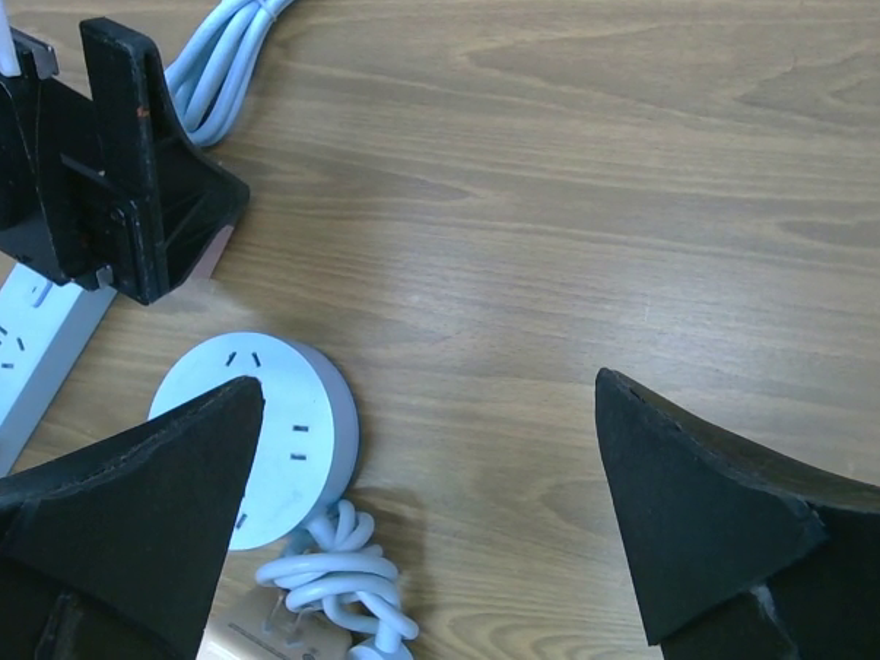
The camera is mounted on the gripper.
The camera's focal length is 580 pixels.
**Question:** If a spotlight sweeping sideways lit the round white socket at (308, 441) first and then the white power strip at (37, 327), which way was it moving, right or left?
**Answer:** Left

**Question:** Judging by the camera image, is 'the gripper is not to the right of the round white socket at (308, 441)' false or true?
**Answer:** False

